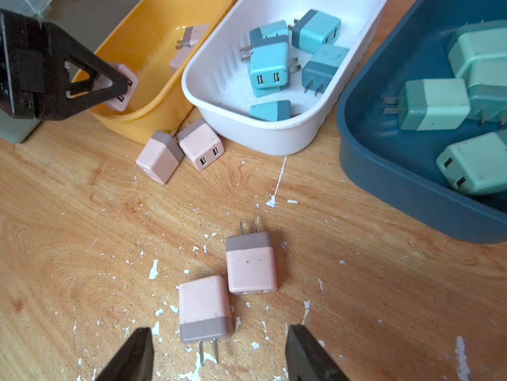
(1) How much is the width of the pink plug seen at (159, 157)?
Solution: 43 millimetres, roughly.
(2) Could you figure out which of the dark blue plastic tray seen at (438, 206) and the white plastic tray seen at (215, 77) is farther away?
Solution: That would be the white plastic tray.
